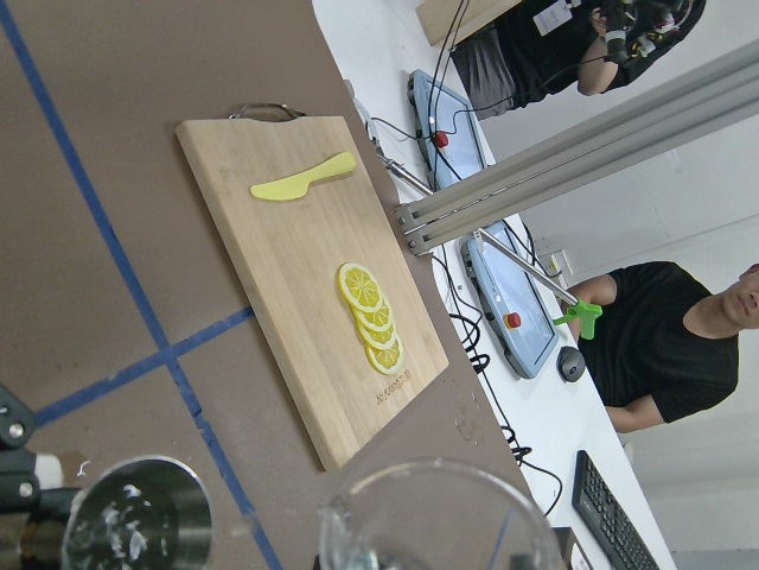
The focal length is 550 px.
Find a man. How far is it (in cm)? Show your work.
Position in the image: (662, 350)
Edge pixels: (660, 263), (690, 414)
Span in the image = sqrt((690 - 660)^2 + (414 - 263)^2) = 154 px
True span: about 45.1 cm
Depth = focal length * true span / span in the image = 550 * 45.1 / 154 = 161.1 cm
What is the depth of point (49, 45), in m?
0.412
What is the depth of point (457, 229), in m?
0.664
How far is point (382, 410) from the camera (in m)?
0.549
